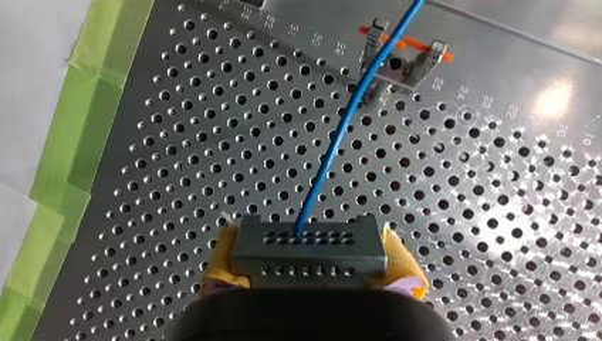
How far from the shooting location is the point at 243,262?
0.376ft

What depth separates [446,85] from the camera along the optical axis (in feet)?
1.086

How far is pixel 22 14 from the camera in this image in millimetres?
358

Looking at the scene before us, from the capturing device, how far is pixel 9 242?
37.5 centimetres

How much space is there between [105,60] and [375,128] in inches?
8.97

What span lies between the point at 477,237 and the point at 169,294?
0.257m

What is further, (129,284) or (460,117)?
(129,284)

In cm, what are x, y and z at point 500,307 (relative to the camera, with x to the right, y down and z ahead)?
(15.6, 9.9, 33.9)

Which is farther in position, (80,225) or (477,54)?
(80,225)

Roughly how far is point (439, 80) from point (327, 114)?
0.295 feet

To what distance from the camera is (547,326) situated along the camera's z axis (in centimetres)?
33.7

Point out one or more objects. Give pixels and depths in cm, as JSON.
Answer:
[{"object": "connector", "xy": [310, 246], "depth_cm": 11.6}, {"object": "forked clip", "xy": [396, 63], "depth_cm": 21.9}]

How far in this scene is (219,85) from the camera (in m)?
0.347

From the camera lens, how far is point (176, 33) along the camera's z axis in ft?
1.139

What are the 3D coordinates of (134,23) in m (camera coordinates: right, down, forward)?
(-0.137, -0.129, 0.349)

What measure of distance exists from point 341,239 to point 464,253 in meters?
0.256

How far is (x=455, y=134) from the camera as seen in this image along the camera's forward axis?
0.333 metres
